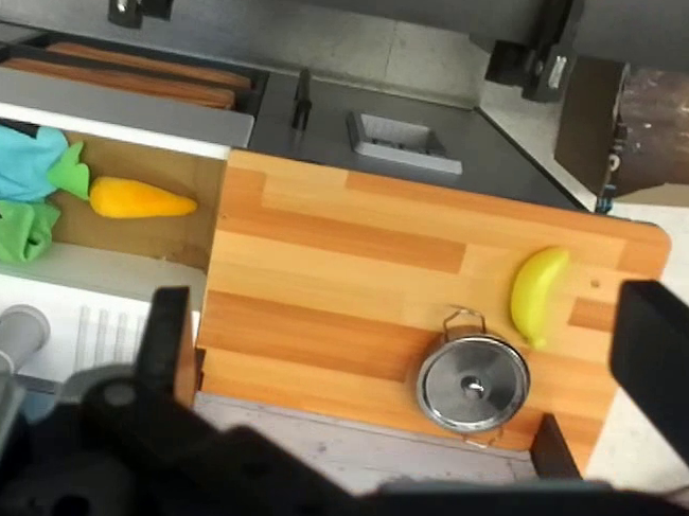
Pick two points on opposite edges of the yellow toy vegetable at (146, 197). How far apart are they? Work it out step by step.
True span ≈ 9.5 cm
Opposite edges: (89, 197), (187, 197)
Span in the image = 187 - 89 = 98 px
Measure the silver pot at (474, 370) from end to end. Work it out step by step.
True span ≈ 10.1 cm
Opposite edges: (429, 417), (505, 342)
Span in the image = sqrt((505 - 429)^2 + (417 - 342)^2) = 107 px
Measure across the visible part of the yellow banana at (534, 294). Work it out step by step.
True span ≈ 8.1 cm
Opposite edges: (522, 335), (548, 248)
Span in the image = sqrt((548 - 522)^2 + (335 - 248)^2) = 91 px
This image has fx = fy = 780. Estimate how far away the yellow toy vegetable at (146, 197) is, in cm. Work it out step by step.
Depth = focal length * true span / span in the image = 780 * 9.5 / 98 = 75.6 cm
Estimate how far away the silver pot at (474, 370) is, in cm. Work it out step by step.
Depth = focal length * true span / span in the image = 780 * 10.1 / 107 = 73.6 cm
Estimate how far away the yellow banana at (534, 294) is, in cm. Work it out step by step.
Depth = focal length * true span / span in the image = 780 * 8.1 / 91 = 69.4 cm
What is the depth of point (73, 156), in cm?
75.5
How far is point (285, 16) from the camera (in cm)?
121.3
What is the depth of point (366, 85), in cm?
124.3
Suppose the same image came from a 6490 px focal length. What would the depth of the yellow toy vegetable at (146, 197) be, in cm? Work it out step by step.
Depth = focal length * true span / span in the image = 6490 * 9.5 / 98 = 629.1 cm
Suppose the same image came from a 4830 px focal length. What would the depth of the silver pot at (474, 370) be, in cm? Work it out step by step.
Depth = focal length * true span / span in the image = 4830 * 10.1 / 107 = 455.9 cm
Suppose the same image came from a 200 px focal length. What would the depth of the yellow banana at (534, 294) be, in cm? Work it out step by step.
Depth = focal length * true span / span in the image = 200 * 8.1 / 91 = 17.8 cm
